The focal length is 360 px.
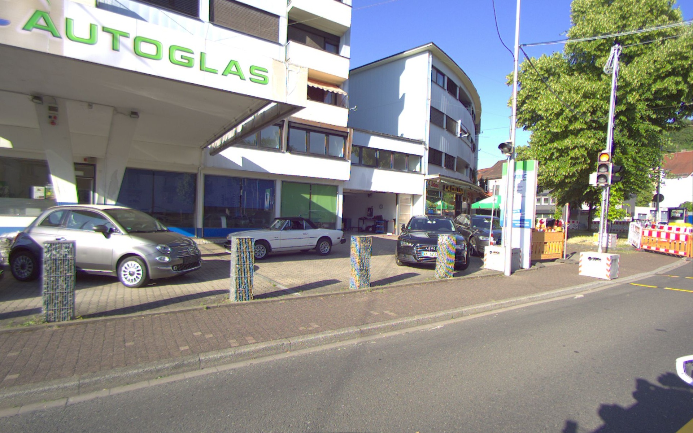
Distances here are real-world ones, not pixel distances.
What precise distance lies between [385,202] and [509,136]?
53.6 ft

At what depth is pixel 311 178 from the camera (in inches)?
746

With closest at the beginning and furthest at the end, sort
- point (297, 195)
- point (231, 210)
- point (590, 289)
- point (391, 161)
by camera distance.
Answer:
point (590, 289) → point (231, 210) → point (297, 195) → point (391, 161)

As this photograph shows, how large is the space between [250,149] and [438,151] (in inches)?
555

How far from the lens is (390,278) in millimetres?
7834

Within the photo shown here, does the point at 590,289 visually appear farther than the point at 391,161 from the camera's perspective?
No

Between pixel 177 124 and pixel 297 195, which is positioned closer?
pixel 177 124

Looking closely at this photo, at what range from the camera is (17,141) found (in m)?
12.1

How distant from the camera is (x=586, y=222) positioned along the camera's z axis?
1286 inches

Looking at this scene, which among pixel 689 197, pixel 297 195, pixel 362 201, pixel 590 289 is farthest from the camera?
pixel 689 197

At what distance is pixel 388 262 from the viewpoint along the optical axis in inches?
403

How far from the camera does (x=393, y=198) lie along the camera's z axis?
81.3 ft

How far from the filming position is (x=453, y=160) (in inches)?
1272

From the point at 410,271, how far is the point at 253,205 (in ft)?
35.8

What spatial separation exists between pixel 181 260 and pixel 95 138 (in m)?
9.25

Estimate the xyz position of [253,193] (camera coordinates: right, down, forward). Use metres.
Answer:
(-4.67, -1.21, 17.41)

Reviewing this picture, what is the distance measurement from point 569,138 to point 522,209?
9780 millimetres

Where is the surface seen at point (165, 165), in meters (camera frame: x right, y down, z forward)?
(-7.83, -2.22, 15.16)

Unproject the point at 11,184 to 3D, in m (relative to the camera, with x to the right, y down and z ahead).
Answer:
(-15.38, -1.52, 16.18)

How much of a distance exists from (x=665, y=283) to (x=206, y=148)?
15.9 meters

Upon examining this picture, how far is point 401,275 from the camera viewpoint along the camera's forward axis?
8324 mm

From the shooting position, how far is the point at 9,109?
33.5 ft

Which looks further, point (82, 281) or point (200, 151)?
point (200, 151)
